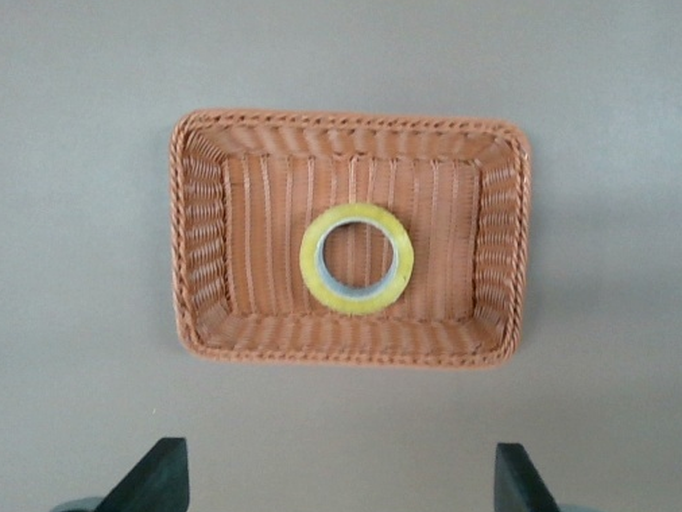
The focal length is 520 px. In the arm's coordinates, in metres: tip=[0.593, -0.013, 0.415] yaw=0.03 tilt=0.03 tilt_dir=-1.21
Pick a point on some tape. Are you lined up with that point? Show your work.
Tape: at (352, 301)
Where the gripper would land: (363, 286)
Gap right in the picture ≈ -0.011 m
Gap up in the picture ≈ -0.011 m
Picture right, in the arm's axes = (cos(yaw), sin(yaw)) = (cos(0.03), sin(0.03)) = (1.000, 0.030)
Picture up, in the arm's axes = (-sin(yaw), cos(yaw)) = (-0.030, 1.000)
Move = gap right * picture right + gap up * picture up = -0.011 * (1.000, 0.030) + (-0.011) * (-0.030, 1.000) = (-0.011, -0.011) m
New position = tip + move = (0.593, -0.013) + (-0.011, -0.011) = (0.582, -0.024) m
Distance to move = sqrt((-0.011)^2 + (-0.011)^2) = 0.016 m
Lined up (within 0.02 m)? 0.016 < 0.02, so yes
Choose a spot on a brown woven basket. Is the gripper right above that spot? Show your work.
Brown woven basket: at (256, 174)
Where the gripper would land: (363, 286)
Gap right in the picture ≈ -0.111 m
Gap up in the picture ≈ 0.123 m
Picture right, in the arm's axes = (cos(yaw), sin(yaw)) = (cos(0.03), sin(0.03)) = (1.000, 0.030)
Picture up, in the arm's axes = (-sin(yaw), cos(yaw)) = (-0.030, 1.000)
Move = gap right * picture right + gap up * picture up = -0.111 * (1.000, 0.030) + 0.123 * (-0.030, 1.000) = (-0.115, 0.120) m
New position = tip + move = (0.593, -0.013) + (-0.115, 0.120) = (0.478, 0.107) m
Distance to move = sqrt((-0.115)^2 + 0.120^2) = 0.166 m
Lined up (within 0.02 m)? 0.166 >= 0.02, so no
